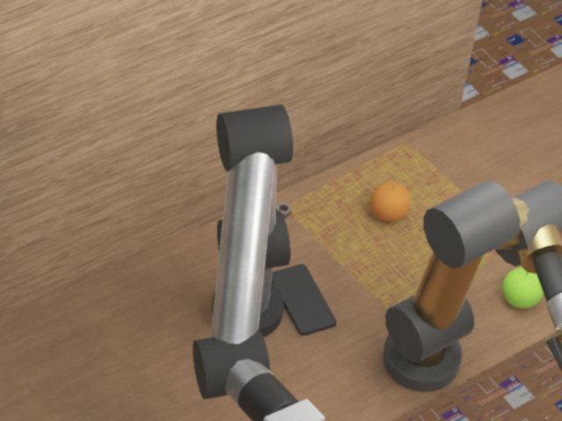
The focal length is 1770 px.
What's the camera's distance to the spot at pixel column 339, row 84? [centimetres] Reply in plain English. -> Estimated at 361 cm.
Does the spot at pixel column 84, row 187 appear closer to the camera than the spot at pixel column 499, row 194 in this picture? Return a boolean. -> false
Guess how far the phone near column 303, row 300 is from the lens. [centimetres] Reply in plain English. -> The phone near column 303, row 300 sits about 307 cm away.
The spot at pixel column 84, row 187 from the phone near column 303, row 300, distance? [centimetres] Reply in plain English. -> Around 54 cm, point to point.
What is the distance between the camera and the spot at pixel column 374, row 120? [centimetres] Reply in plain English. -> It's 377 cm away.
